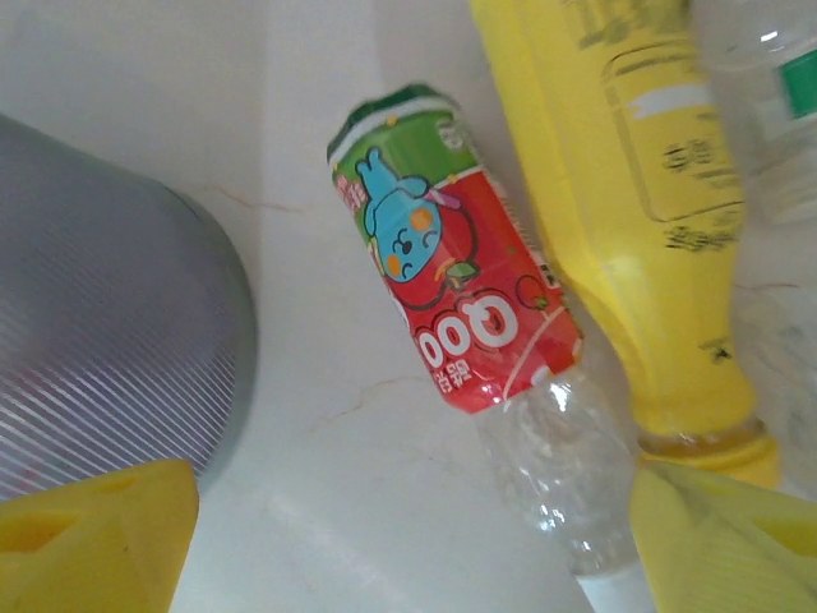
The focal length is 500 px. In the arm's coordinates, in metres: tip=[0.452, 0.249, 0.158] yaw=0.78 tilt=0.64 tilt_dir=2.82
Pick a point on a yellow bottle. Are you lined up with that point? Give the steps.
Yellow bottle: at (626, 192)
Going straight down, the gripper lands at: (490, 424)
Error right in the image: about 0.044 m
Error up in the image: about 0.073 m
Image right, in the arm's axes = (cos(yaw), sin(yaw)) = (cos(0.78), sin(0.78)) = (0.711, 0.703)
Image up, in the arm's axes = (-sin(yaw), cos(yaw)) = (-0.703, 0.711)
Move = error right * image right + error up * image up = 0.044 * (0.711, 0.703) + 0.073 * (-0.703, 0.711) = (-0.020, 0.083) m
Target = tip + move = (0.452, 0.249) + (-0.020, 0.083) = (0.432, 0.332) m
Distance to move = sqrt((-0.020)^2 + 0.083^2) = 0.085 m
Lined up (within 0.02 m)? 0.085 >= 0.02, so no
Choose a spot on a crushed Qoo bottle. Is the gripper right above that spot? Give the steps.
Crushed Qoo bottle: at (460, 308)
Going straight down, the gripper lands at: (490, 424)
Error right in the image: about -0.009 m
Error up in the image: about 0.040 m
Image right, in the arm's axes = (cos(yaw), sin(yaw)) = (cos(0.78), sin(0.78)) = (0.711, 0.703)
Image up, in the arm's axes = (-sin(yaw), cos(yaw)) = (-0.703, 0.711)
Move = error right * image right + error up * image up = -0.009 * (0.711, 0.703) + 0.040 * (-0.703, 0.711) = (-0.035, 0.022) m
Target = tip + move = (0.452, 0.249) + (-0.035, 0.022) = (0.417, 0.271) m
Distance to move = sqrt((-0.035)^2 + 0.022^2) = 0.041 m
Lined up (within 0.02 m)? 0.041 >= 0.02, so no
